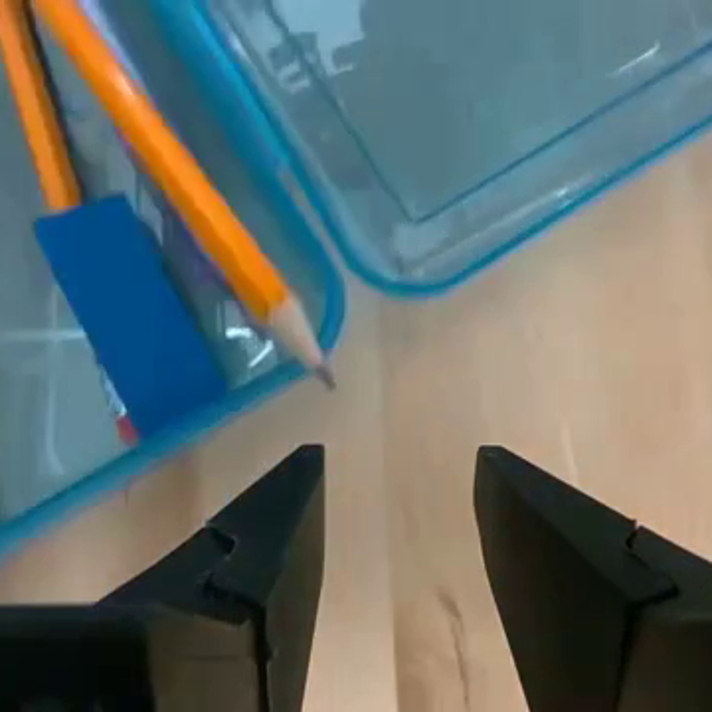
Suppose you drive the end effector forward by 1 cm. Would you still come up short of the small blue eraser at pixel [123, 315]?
yes
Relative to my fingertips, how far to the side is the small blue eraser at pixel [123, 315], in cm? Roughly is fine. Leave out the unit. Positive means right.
-6
